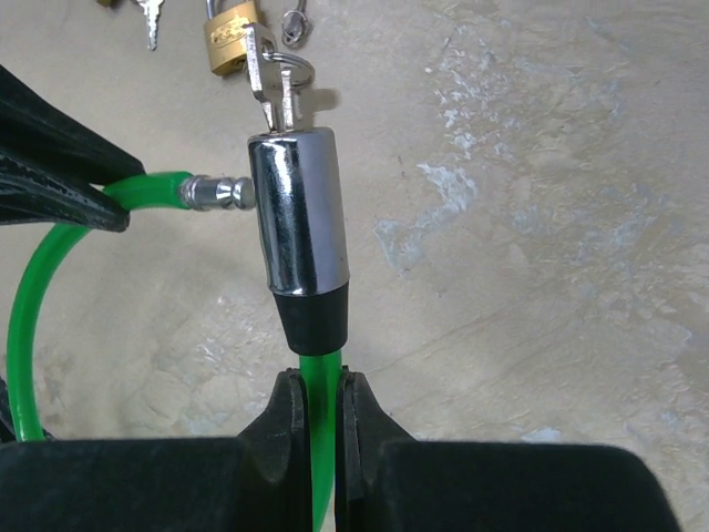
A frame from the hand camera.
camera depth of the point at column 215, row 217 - 29 cm
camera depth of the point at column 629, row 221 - 22 cm
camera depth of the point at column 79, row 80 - 33 cm
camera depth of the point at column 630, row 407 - 21 cm
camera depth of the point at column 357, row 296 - 26 cm
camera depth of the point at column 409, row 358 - 25 cm
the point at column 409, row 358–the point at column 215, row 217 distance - 14 cm
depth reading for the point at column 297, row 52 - 27 cm
